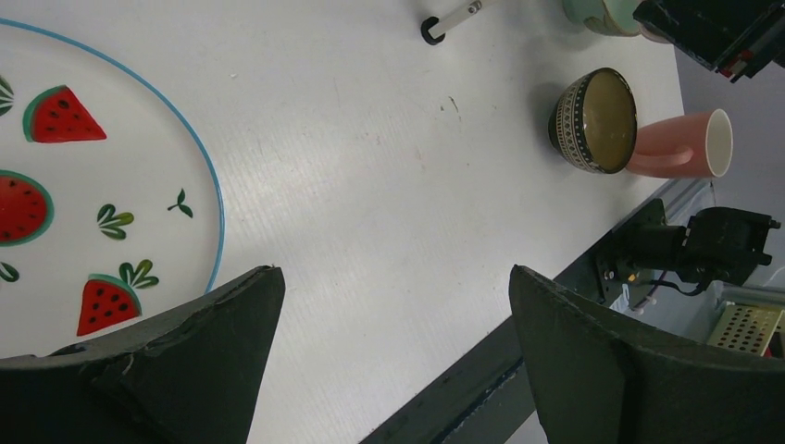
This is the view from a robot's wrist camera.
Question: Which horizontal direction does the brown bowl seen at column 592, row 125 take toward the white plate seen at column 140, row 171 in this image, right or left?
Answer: Left.

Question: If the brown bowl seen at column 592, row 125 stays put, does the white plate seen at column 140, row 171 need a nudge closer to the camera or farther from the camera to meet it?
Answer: Farther.

